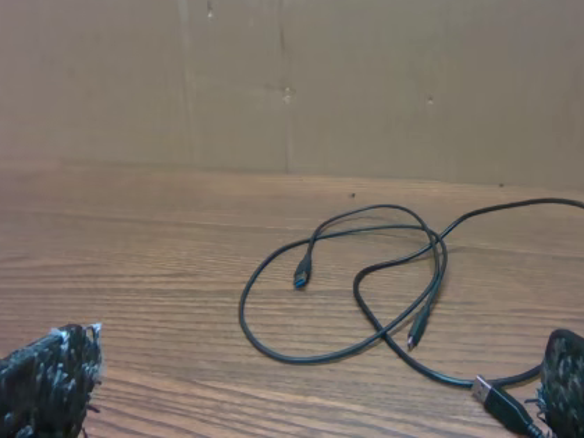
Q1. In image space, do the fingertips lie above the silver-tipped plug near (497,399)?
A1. Yes

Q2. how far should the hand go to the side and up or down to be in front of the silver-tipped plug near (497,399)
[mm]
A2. Right by 111 millimeters; down by 177 millimeters

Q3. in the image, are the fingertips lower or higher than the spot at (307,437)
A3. Higher

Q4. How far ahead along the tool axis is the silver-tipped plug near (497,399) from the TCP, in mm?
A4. 137 millimeters

